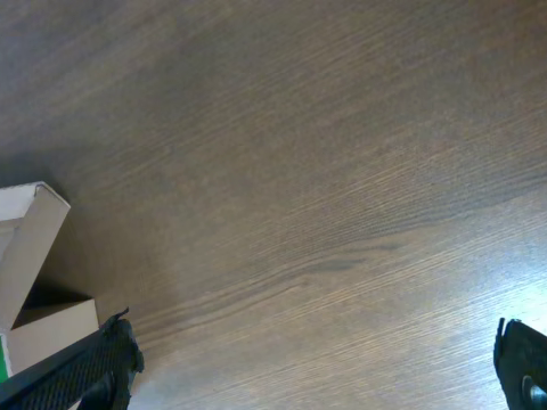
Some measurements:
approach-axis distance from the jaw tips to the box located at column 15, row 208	277 mm.
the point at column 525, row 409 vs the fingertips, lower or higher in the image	Lower.
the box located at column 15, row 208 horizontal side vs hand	Left.
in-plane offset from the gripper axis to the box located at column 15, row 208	325 mm left, 96 mm down.
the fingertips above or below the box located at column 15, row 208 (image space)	Below.
